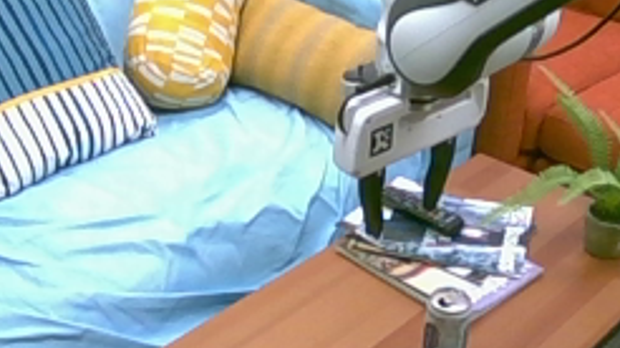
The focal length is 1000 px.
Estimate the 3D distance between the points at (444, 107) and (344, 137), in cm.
13.0
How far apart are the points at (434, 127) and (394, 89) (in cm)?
8.3
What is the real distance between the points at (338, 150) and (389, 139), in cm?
5.4
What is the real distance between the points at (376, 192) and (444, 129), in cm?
10.1
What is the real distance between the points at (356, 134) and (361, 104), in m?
0.03
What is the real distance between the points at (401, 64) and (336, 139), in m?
0.17
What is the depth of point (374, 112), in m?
0.99
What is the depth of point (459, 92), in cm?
86.1
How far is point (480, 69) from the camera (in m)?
0.84
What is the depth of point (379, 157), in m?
1.03
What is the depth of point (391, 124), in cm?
102.0
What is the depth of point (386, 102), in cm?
99.8
